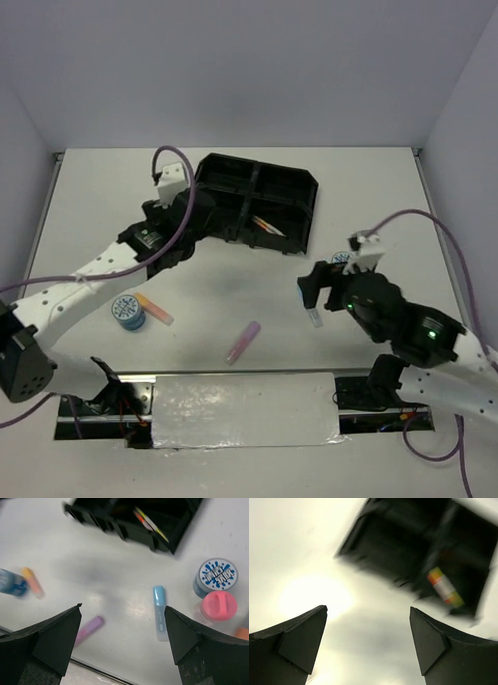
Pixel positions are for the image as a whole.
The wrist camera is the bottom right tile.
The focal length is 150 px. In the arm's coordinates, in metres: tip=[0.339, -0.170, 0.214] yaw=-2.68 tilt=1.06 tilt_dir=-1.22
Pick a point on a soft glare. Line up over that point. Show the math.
Soft glare: pixel (313, 595)
Going straight down, the gripper lands at: (353, 614)
Offset right in the image ≈ -0.087 m
Offset up in the image ≈ 0.040 m
Image right, in the arm's axes = (cos(yaw), sin(yaw)) = (cos(-2.68), sin(-2.68)) = (-0.895, -0.445)
Image up, in the arm's axes = (-sin(yaw), cos(yaw)) = (0.445, -0.895)
Move = offset right × image right + offset up × image up = -0.087 × (-0.895, -0.445) + 0.040 × (0.445, -0.895) = (0.096, 0.003) m
New position = tip + move = (0.339, -0.170) + (0.096, 0.003) = (0.435, -0.167) m
Length of the move = √(0.096² + 0.003²) = 0.096 m
Lined up to begin with (within 0.02 m)? 0.096 ≥ 0.02, so no
